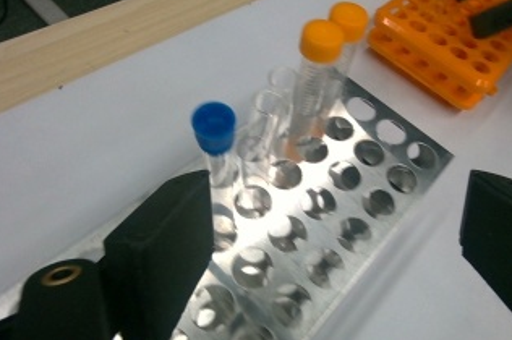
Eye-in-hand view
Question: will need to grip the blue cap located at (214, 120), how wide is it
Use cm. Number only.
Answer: 1.5

